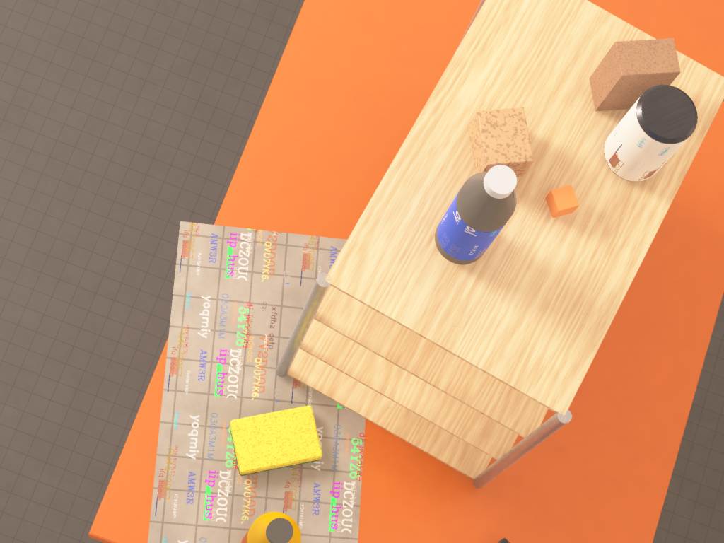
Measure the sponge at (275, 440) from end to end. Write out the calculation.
Physical span ≈ 10.6 cm
Endpoints: (234, 448), (317, 432)
Span in pixels = √((317 - 234)² + (448 - 432)²) = 85 px
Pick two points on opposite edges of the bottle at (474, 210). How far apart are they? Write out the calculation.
Physical span ≈ 5.5 cm
Endpoints: (455, 198), (501, 229)
Span in pixels = √((501 - 455)² + (229 - 198)²) = 55 px
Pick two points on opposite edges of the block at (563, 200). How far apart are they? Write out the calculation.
Physical span ≈ 3.2 cm
Endpoints: (548, 206), (576, 196)
Span in pixels = √((576 - 548)² + (206 - 196)²) = 30 px
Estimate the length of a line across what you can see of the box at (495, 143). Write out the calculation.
Physical span ≈ 6.4 cm
Endpoints: (471, 148), (529, 138)
Span in pixels = √((529 - 471)² + (148 - 138)²) = 59 px
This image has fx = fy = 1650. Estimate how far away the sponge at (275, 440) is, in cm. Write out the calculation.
Distance = focal length · physical span / span in pixels = 1650 · 10.6 / 85 = 205.8 cm
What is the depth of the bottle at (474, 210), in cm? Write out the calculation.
Distance = focal length · physical span / span in pixels = 1650 · 5.5 / 55 = 165.0 cm
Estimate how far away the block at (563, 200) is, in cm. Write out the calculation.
Distance = focal length · physical span / span in pixels = 1650 · 3.2 / 30 = 176.0 cm
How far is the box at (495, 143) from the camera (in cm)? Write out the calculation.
Distance = focal length · physical span / span in pixels = 1650 · 6.4 / 59 = 179.0 cm
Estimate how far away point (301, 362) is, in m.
2.104
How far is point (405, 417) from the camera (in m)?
2.104
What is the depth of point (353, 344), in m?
1.982
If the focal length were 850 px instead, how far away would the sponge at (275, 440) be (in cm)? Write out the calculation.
Distance = focal length · physical span / span in pixels = 850 · 10.6 / 85 = 106.0 cm
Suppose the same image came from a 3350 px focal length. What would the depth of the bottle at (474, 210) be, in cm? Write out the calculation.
Distance = focal length · physical span / span in pixels = 3350 · 5.5 / 55 = 335.0 cm
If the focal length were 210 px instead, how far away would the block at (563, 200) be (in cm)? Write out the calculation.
Distance = focal length · physical span / span in pixels = 210 · 3.2 / 30 = 22.4 cm
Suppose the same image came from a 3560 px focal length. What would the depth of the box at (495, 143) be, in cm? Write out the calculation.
Distance = focal length · physical span / span in pixels = 3560 · 6.4 / 59 = 386.2 cm
